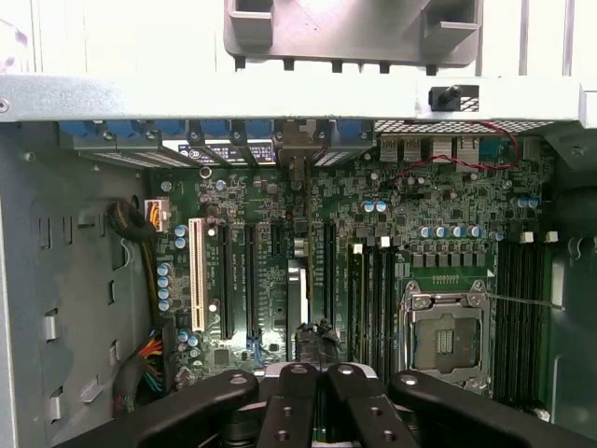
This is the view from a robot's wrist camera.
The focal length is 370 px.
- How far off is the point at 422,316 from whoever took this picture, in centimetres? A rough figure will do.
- ~29 centimetres
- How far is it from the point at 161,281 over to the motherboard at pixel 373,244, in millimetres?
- ~163 millimetres
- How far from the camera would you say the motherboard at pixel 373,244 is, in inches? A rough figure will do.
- ~11 inches
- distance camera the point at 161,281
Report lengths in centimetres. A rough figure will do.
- ~28 centimetres
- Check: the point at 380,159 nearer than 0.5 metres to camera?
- yes
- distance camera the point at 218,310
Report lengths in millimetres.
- ~289 millimetres
